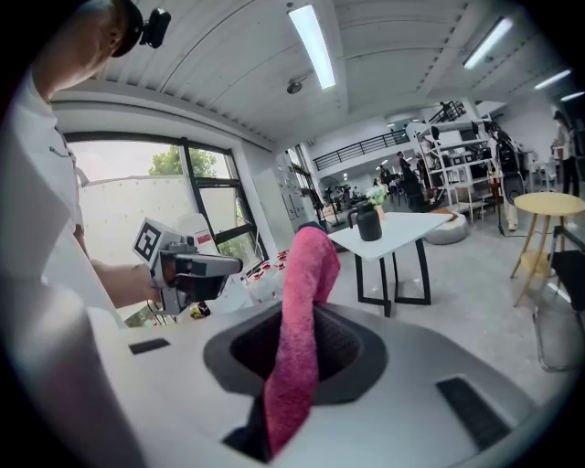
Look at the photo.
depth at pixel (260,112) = 6.4 ft
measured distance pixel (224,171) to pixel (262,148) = 3.9 ft
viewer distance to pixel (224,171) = 7.2 ft
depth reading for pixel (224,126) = 5.6 ft
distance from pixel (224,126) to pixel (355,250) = 8.2 ft
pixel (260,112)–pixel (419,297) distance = 11.1 ft
